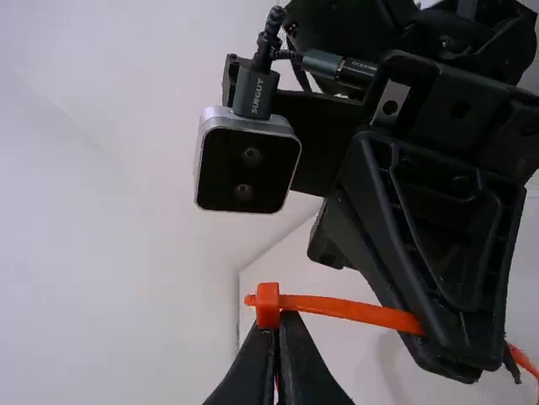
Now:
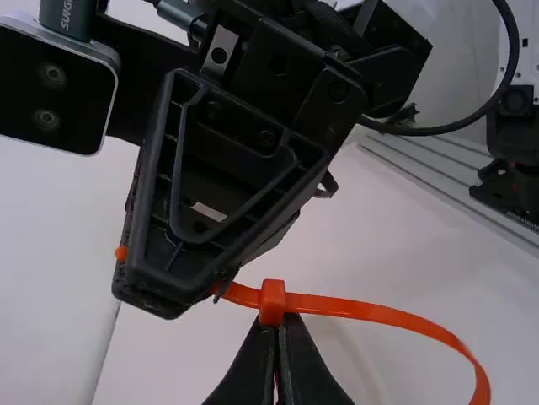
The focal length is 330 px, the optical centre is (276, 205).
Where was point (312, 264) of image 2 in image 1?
hidden
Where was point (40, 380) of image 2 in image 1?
[199, 390]
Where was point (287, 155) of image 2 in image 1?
moved
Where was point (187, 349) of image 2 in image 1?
hidden
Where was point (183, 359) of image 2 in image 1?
hidden
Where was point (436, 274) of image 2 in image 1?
out of view
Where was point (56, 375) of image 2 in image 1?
[208, 386]
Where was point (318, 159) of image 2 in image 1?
moved
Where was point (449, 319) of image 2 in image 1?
out of view
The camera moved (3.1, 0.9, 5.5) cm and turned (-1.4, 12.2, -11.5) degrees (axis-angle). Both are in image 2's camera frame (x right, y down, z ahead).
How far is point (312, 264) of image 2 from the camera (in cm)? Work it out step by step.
Match in image 1: hidden, so can't triangulate
Depth by eye ≈ 56.9 cm
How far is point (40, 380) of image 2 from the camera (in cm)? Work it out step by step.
Match in image 1: (199, 390)
Lens distortion: small
With the camera's turn undone = (199, 390) rotated by (1.4, -12.2, 11.5) degrees = (83, 368)
Disparity in x = 83 − 40 = 43 px
Pixels from centre = 83 − 276 = -193 px
Depth = (focal length × move right − pixels from centre × move ahead) ÷ disparity = (330 × 3.1 − (-193) × 5.5) ÷ 43 = (1023 − (-1061.5)) ÷ 43 = 2084.5 ÷ 43 = 48.5 cm
